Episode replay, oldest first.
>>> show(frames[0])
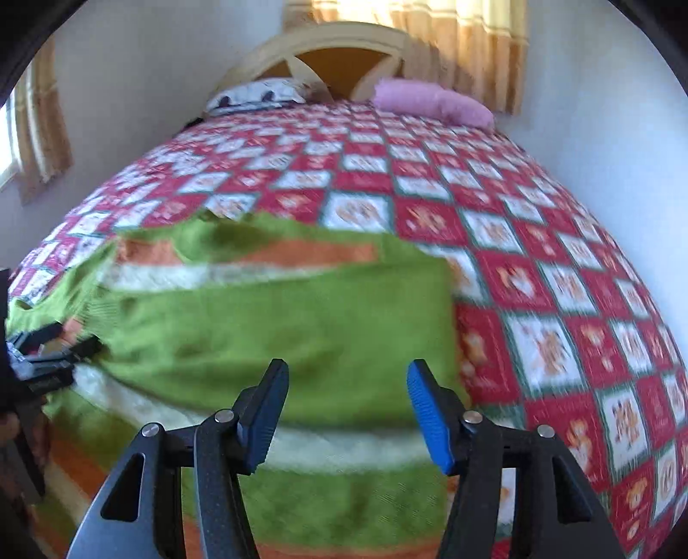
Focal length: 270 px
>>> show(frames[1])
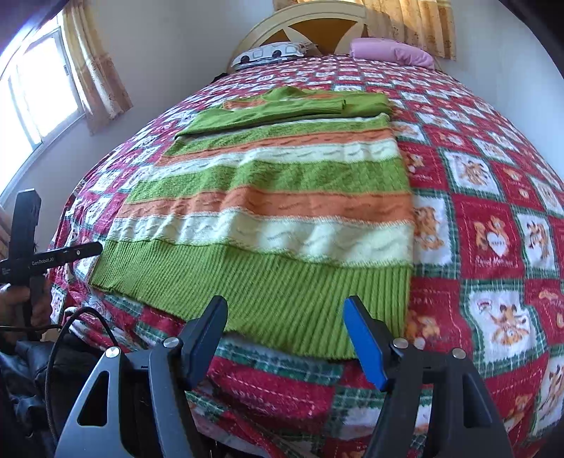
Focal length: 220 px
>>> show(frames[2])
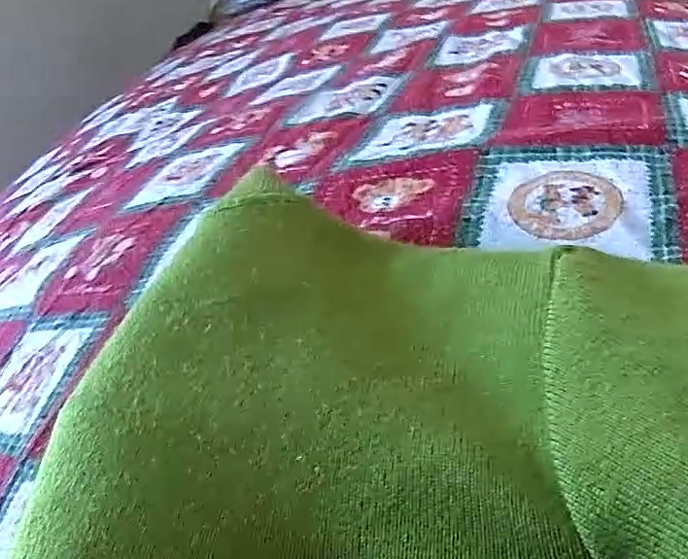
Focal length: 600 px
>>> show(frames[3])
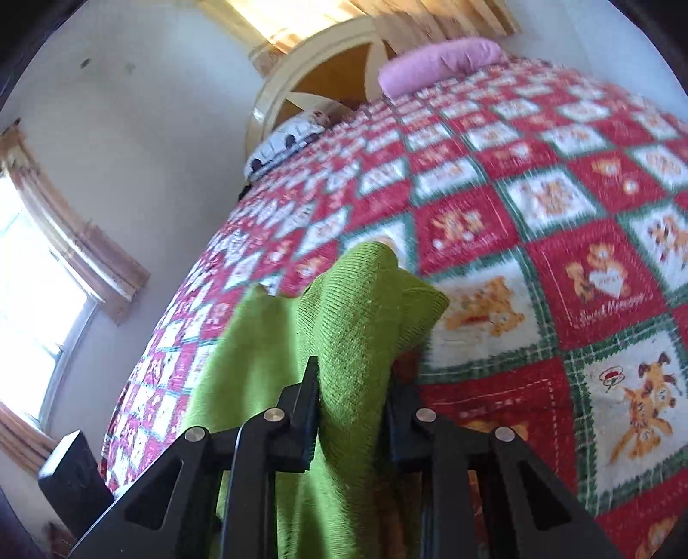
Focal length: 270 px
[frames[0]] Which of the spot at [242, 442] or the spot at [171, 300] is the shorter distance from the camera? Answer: The spot at [242, 442]
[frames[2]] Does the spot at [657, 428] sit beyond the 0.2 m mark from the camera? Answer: No
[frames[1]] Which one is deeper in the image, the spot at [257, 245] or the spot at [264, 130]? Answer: The spot at [264, 130]
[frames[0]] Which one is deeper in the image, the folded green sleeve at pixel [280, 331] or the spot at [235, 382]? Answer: The folded green sleeve at pixel [280, 331]
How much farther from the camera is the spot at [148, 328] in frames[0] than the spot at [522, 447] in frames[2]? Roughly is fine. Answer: 0.06 m
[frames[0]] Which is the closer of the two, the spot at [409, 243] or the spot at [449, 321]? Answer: The spot at [449, 321]
